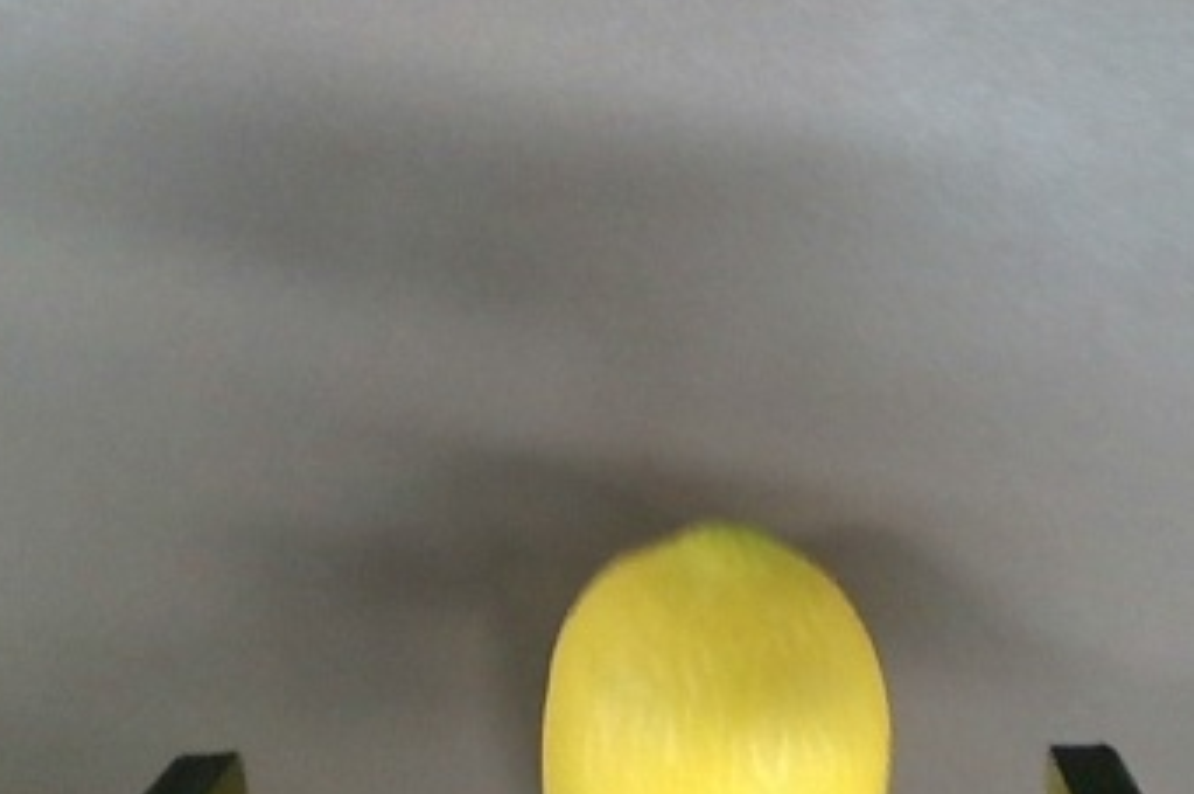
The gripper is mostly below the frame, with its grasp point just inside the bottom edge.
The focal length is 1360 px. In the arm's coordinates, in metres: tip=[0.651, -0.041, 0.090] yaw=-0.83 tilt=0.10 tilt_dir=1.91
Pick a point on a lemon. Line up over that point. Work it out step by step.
Lemon: pixel (716, 757)
Spot straight below the gripper: (687, 660)
Error right in the picture: about 0.004 m
Error up in the picture: about -0.012 m
Picture right, in the arm's axes = (cos(yaw), sin(yaw)) = (cos(-0.83), sin(-0.83)) = (0.675, -0.738)
Picture up, in the arm's axes = (-sin(yaw), cos(yaw)) = (0.738, 0.675)
Move = error right * picture right + error up * picture up = 0.004 * (0.675, -0.738) + (-0.012) * (0.738, 0.675) = (-0.006, -0.011) m
Goal = tip + move = (0.651, -0.041) + (-0.006, -0.011) = (0.645, -0.052) m
Distance to move = sqrt((-0.006)^2 + (-0.011)^2) = 0.013 m
Lined up to begin with (within 0.02 m)? 0.013 < 0.02, so yes
